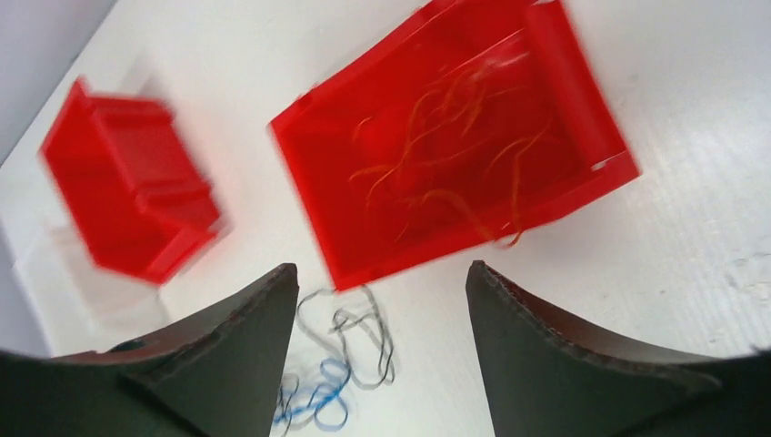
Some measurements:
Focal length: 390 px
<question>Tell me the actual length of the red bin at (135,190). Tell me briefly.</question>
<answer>The longest measurement of the red bin at (135,190) is around 19.6 cm.</answer>
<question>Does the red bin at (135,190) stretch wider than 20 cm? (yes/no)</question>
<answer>no</answer>
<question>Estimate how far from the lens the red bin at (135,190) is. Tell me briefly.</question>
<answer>Along the camera's viewing axis, the red bin at (135,190) is 33.5 cm out.</answer>
